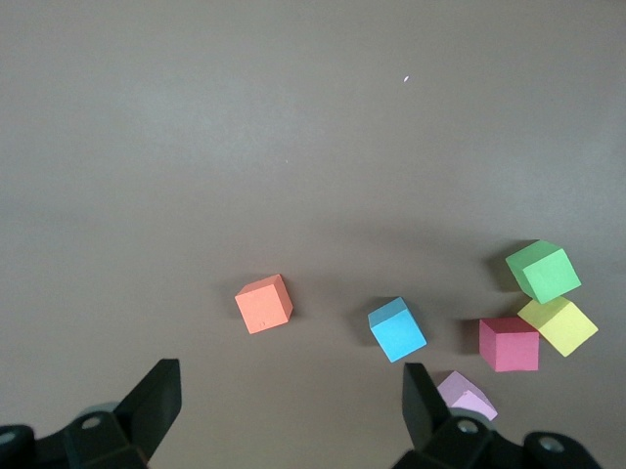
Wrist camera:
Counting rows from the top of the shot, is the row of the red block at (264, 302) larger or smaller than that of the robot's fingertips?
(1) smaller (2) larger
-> (1) smaller
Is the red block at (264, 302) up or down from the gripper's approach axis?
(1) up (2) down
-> (2) down
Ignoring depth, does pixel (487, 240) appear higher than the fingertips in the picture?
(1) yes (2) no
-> (1) yes
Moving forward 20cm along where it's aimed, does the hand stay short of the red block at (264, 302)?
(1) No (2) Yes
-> (2) Yes
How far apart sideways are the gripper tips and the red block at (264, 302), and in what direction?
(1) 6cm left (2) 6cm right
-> (1) 6cm left
